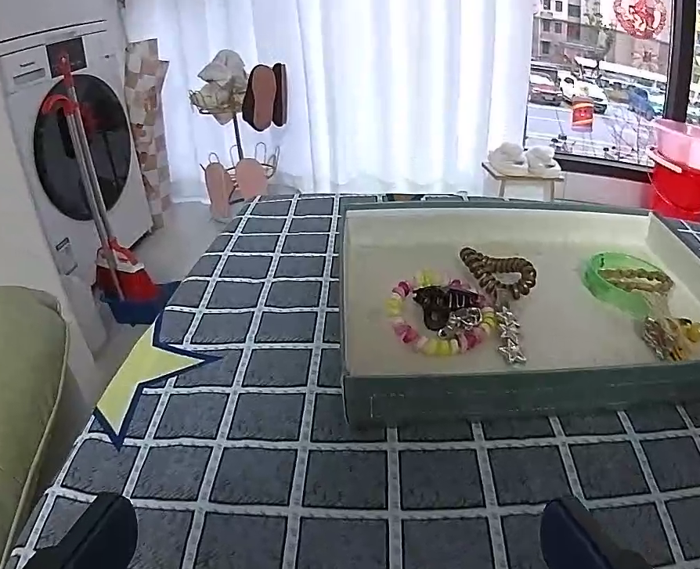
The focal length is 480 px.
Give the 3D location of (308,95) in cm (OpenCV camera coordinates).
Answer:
(-15.5, -73.6, 177.2)

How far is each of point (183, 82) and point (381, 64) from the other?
0.802 m

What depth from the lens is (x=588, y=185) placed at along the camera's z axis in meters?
1.891

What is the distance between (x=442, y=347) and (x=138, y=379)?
0.182 meters

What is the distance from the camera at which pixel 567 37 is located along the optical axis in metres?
1.642

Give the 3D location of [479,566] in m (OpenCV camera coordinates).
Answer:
(0.053, 0.109, 0.162)

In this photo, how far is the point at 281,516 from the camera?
0.187 metres

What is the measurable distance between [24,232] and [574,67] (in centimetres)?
197.5

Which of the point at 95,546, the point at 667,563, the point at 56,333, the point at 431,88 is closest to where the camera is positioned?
the point at 95,546

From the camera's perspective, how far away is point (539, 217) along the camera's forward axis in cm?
38.9

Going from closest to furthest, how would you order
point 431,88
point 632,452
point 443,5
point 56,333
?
1. point 632,452
2. point 56,333
3. point 443,5
4. point 431,88

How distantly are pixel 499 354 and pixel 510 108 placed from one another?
5.551 feet

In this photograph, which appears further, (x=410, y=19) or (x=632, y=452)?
(x=410, y=19)

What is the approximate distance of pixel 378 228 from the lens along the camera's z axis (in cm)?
39.4

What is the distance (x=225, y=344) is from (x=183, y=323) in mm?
42

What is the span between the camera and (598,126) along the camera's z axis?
182.3 cm

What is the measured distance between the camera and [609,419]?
0.735ft

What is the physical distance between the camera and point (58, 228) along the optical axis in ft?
4.111

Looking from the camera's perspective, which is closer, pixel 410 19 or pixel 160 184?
pixel 410 19

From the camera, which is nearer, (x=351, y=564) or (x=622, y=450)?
(x=351, y=564)

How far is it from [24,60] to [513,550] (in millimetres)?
1500

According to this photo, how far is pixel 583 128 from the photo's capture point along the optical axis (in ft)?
6.039

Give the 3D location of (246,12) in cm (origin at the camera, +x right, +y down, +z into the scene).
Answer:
(-38.9, -108.7, 165.7)
